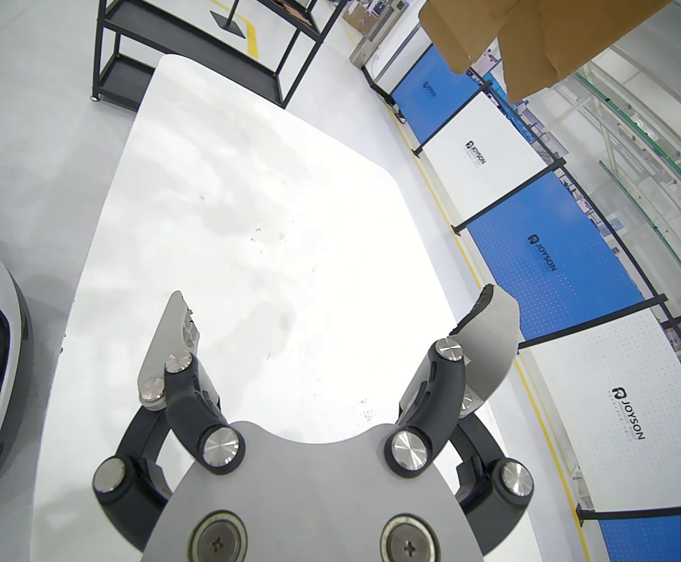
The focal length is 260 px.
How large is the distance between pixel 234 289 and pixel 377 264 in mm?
259

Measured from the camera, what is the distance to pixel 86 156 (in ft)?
2.832

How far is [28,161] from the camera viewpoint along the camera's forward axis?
0.765 meters

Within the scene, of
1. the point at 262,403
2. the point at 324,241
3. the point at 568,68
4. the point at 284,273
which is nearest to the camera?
the point at 568,68

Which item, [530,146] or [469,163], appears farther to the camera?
[469,163]

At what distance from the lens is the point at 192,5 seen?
146.3 cm

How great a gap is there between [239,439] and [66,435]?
18.9 centimetres

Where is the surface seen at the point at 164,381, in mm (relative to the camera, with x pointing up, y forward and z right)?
(-32, 82, -48)

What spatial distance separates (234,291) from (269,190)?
179 mm

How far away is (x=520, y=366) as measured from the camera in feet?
7.338

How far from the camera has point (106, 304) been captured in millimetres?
210

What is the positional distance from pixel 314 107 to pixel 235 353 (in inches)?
94.61

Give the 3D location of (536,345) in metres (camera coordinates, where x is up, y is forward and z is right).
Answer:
(-0.620, 2.259, 2.079)

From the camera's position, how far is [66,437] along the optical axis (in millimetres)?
163

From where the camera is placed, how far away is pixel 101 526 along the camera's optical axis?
15.2 cm

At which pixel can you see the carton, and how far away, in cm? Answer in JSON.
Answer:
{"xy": [520, 38], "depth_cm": 14.9}

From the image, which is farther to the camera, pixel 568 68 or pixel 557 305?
pixel 557 305

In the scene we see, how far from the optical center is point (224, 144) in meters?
0.374
